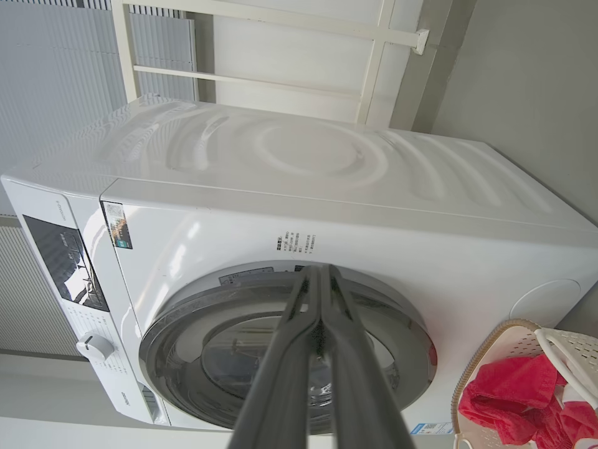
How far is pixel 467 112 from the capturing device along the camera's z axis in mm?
806

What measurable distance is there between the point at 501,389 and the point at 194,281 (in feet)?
1.525

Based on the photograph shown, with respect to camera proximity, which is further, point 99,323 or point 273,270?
point 99,323

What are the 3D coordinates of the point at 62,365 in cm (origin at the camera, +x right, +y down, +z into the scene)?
(-153.9, 91.5, 198.1)

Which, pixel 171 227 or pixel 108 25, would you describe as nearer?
pixel 171 227

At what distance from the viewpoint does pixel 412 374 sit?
0.487 meters

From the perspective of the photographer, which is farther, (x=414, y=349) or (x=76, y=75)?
(x=76, y=75)

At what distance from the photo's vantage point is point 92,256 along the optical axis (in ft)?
1.387

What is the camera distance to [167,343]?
1.488 feet

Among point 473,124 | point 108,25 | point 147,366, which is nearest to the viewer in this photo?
point 147,366

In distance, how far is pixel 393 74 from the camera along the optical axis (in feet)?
3.588

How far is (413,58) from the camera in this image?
1018 millimetres

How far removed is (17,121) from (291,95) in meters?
1.104

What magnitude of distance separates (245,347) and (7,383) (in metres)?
2.309

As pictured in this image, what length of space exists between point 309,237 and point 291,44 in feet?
3.098

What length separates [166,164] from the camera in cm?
44.7

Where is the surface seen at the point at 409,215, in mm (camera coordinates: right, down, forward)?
(148, -12, 403)

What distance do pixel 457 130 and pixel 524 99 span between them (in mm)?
253

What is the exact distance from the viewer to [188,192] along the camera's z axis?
39.7cm

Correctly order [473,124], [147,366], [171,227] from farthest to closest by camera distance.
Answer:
[473,124], [147,366], [171,227]

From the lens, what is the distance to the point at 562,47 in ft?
1.666

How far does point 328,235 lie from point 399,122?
35.03 inches

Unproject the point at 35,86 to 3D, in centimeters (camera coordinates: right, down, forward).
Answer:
(-99.7, -52.1, 113.6)
